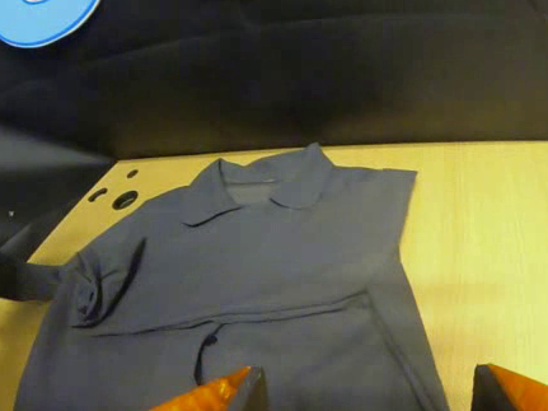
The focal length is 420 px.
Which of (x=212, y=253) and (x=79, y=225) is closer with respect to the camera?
(x=212, y=253)

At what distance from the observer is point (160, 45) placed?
518 mm

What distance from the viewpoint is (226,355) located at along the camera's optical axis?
375 mm

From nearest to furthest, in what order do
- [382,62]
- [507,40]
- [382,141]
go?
1. [507,40]
2. [382,62]
3. [382,141]

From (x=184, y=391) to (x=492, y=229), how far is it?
1.254 feet

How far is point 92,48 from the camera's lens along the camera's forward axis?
546 millimetres

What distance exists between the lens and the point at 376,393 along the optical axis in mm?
295

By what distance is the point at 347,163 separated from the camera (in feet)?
1.980

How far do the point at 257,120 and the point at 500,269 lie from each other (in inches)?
17.01

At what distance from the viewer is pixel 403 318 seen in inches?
13.51

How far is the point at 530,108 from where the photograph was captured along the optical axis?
45.6 cm

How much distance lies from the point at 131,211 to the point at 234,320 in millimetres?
321

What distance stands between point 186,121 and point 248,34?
0.791 ft

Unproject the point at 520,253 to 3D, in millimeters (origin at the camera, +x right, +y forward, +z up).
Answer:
(259, 373, -60)

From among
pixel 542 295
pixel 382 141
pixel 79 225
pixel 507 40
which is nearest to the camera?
pixel 542 295

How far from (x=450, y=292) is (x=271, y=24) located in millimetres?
400

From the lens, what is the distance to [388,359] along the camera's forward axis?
1.049ft

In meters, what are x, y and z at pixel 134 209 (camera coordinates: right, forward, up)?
(-0.250, 0.698, -0.008)

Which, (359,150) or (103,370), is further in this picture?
(359,150)

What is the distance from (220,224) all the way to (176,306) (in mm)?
162

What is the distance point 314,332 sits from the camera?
371 mm

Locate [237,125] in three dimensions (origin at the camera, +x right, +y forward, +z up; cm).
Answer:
(-6.3, 65.3, 14.6)
